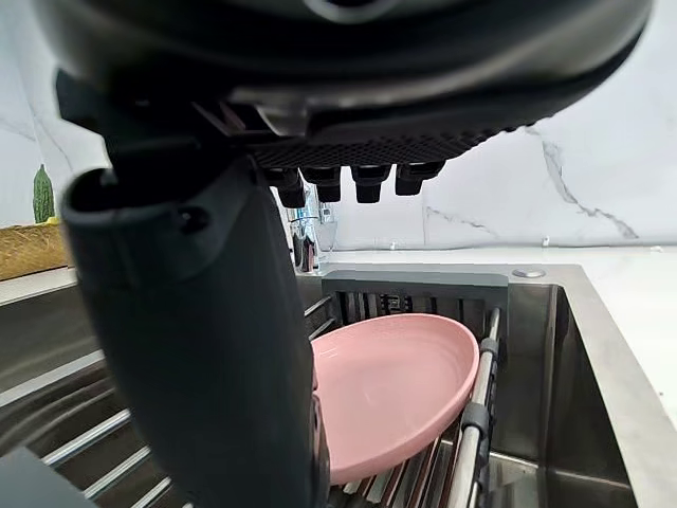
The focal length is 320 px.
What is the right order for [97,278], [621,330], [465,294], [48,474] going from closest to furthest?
[97,278], [48,474], [621,330], [465,294]

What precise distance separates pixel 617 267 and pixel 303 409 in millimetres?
411

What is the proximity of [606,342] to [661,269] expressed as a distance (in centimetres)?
19.0

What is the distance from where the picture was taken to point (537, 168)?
1.389ft

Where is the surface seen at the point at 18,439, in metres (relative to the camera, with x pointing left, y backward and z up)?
(0.229, -0.214, -0.128)

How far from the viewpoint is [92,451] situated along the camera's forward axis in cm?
18.8

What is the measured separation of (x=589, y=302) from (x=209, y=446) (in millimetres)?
319

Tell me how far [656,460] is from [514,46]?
0.564 feet

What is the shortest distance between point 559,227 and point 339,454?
1.335 ft

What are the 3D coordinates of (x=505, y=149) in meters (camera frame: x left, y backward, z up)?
(-0.219, -0.435, 0.147)

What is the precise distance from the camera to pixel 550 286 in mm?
310

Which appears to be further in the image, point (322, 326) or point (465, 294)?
point (322, 326)

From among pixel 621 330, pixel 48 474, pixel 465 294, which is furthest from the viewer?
pixel 465 294

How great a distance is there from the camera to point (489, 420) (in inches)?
7.95

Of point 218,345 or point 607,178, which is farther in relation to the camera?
point 607,178

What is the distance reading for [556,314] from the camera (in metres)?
0.30

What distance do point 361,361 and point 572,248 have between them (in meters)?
0.33

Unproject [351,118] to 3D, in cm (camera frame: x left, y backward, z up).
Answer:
(-0.1, -5.5, 2.4)

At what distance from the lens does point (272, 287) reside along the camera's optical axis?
5.9cm

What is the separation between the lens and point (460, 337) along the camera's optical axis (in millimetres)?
265

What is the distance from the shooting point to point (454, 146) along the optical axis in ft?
0.24

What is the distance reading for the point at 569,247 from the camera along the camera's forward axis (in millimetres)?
428

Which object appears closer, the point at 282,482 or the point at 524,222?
the point at 282,482
